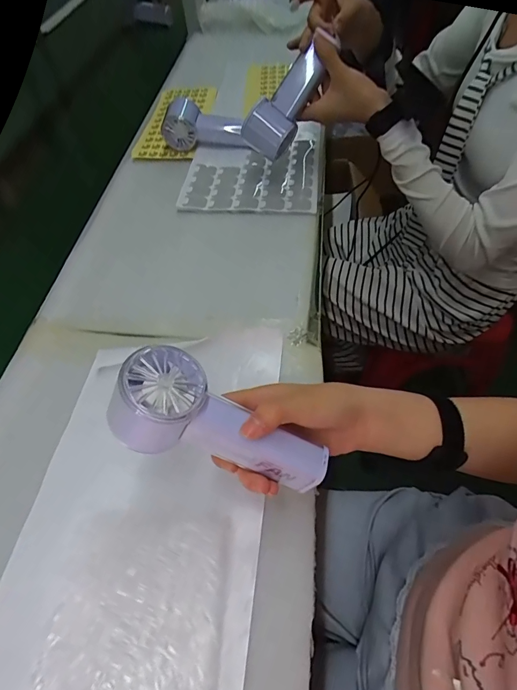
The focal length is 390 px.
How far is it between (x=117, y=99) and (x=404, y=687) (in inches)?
56.38

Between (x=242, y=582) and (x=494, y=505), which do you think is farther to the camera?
(x=494, y=505)

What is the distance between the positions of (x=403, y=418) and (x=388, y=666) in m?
0.241

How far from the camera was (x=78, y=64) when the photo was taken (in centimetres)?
109.3

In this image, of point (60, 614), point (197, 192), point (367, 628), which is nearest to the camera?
point (60, 614)

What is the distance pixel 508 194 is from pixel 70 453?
1.790ft

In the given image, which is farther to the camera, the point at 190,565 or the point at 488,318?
the point at 488,318

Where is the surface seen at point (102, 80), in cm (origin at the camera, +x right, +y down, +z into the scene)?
(-45.4, -76.9, 113.0)

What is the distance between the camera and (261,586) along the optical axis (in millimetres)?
292

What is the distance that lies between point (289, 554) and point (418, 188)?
0.443 meters

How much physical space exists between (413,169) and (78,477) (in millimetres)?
510

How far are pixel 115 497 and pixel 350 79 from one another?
1.682 feet

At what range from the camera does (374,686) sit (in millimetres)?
357

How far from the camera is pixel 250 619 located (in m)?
0.281

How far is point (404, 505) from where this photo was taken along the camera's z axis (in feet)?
1.606

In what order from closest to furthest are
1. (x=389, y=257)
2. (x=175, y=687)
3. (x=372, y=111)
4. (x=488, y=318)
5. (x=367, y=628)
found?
(x=175, y=687)
(x=367, y=628)
(x=372, y=111)
(x=488, y=318)
(x=389, y=257)

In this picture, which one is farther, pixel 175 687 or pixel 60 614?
pixel 60 614

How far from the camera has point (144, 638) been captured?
268mm

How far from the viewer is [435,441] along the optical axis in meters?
0.309

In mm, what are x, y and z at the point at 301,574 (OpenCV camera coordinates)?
(33, 175, 297)

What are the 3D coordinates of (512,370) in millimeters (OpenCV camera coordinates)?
(800, 80, 1225)

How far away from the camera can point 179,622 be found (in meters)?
0.271

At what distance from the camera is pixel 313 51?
19.12 inches
